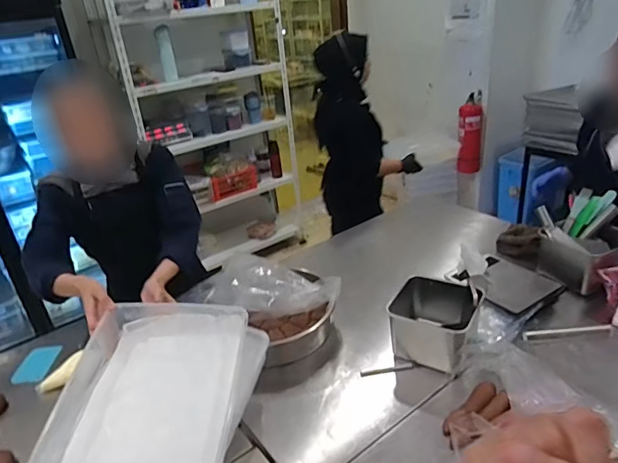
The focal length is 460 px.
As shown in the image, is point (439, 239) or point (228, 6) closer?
point (439, 239)

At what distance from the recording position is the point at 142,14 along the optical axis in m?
2.153

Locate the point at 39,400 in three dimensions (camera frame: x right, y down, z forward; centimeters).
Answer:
(-58.8, 36.9, 100.8)

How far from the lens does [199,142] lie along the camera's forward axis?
265.6 centimetres

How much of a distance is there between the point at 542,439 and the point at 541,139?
2556mm

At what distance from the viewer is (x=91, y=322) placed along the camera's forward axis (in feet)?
2.908

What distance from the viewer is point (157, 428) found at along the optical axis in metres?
0.777

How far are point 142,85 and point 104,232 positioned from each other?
4.485 ft

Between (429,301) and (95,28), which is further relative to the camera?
(95,28)

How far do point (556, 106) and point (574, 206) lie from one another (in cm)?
125.0

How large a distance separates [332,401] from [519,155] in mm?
2207

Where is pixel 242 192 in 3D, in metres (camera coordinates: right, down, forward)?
(-0.405, -0.239, 2.806)

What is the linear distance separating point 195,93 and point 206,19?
0.394 meters

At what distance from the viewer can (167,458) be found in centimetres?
74.4

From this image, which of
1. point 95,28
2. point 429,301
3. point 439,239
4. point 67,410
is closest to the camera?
point 67,410

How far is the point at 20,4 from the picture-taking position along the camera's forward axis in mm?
1855

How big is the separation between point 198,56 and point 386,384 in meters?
2.138

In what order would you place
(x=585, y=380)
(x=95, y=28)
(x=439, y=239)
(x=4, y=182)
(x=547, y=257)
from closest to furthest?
(x=585, y=380) < (x=547, y=257) < (x=439, y=239) < (x=4, y=182) < (x=95, y=28)

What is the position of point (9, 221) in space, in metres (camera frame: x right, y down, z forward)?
(-1.349, -0.046, 2.079)

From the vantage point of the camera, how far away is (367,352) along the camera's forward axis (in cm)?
105.2

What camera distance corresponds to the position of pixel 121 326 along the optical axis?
36.33 inches

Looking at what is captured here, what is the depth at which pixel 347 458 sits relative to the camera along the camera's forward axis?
83.1 centimetres

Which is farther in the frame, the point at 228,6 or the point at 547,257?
the point at 228,6
